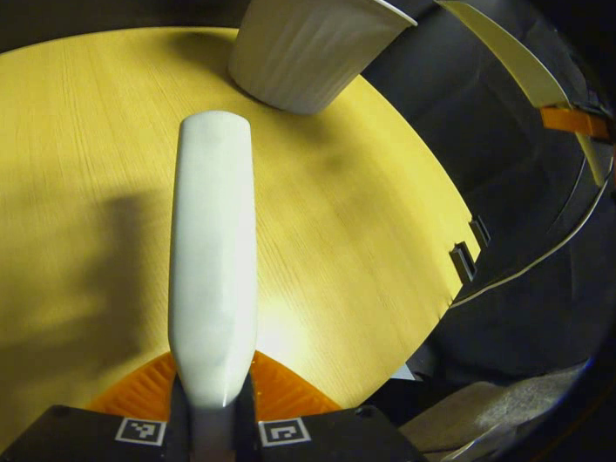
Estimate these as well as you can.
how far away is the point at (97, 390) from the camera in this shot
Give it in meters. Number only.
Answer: 0.144
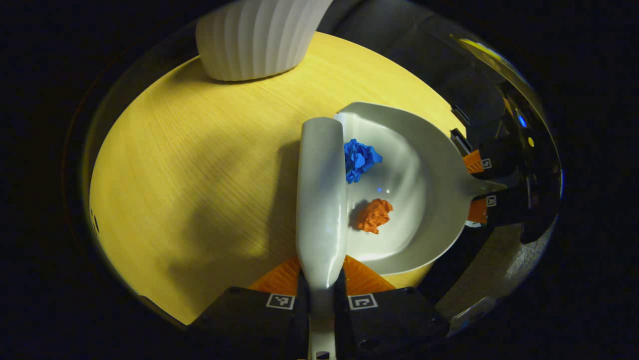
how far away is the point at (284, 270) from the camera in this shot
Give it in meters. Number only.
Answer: 0.101
